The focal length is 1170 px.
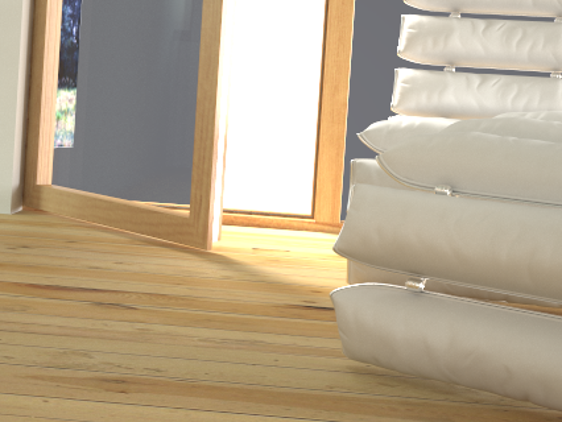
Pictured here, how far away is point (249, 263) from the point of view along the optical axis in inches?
117

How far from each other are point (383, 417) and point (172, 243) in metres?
1.62

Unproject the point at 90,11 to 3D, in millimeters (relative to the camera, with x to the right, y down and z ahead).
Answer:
(-566, -593, 3428)

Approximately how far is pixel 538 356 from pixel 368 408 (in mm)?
251

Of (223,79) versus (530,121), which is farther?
(223,79)

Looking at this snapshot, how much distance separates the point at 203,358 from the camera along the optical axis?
1.93 metres

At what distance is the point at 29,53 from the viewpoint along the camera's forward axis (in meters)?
3.65

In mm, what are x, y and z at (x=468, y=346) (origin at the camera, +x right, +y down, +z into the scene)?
(275, 196, 1739)

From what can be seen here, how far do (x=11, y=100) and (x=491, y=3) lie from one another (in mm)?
1473

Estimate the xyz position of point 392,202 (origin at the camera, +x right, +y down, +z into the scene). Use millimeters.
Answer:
(174, -14, 1833)

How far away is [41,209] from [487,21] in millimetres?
1477

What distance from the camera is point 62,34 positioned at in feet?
11.6

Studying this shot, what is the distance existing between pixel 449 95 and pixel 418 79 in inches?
3.7

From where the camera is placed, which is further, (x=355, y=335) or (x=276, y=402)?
(x=355, y=335)

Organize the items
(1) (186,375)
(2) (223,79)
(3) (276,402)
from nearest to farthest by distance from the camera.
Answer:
(3) (276,402)
(1) (186,375)
(2) (223,79)

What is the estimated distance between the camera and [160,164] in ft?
10.5

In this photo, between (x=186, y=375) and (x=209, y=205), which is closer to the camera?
(x=186, y=375)

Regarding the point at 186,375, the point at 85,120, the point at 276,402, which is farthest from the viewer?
the point at 85,120

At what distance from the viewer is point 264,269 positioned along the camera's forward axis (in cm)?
287

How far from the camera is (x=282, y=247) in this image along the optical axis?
328cm

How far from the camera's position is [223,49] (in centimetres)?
298

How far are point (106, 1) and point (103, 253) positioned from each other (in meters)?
0.83

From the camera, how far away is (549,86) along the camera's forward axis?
9.96 feet
